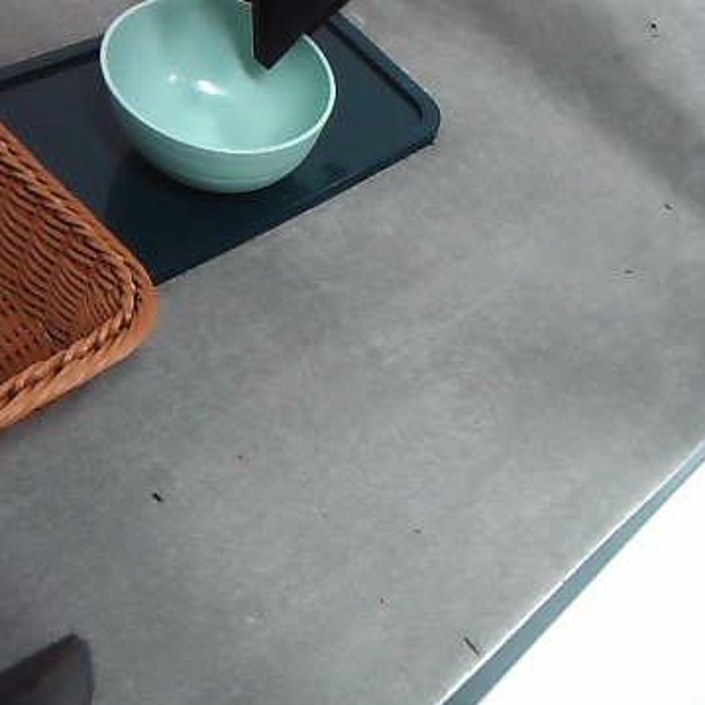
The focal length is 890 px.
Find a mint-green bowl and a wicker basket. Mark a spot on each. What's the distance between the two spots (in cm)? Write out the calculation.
Mint-green bowl: at (222, 124), depth ≈ 52.8 cm
Wicker basket: at (57, 297), depth ≈ 41.4 cm
Gap across the image ≈ 13.1 cm
Depth gap = 52.8 − 41.4 = 11.4 cm
Straight-line distance = √(gap across the image² + depth gap²) = √(13.1² + 11.4²) = 17.4 cm
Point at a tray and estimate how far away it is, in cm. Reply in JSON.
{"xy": [52, 97], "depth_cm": 50.8}
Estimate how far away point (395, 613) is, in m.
0.408
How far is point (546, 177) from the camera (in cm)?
58.8
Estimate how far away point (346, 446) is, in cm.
44.5
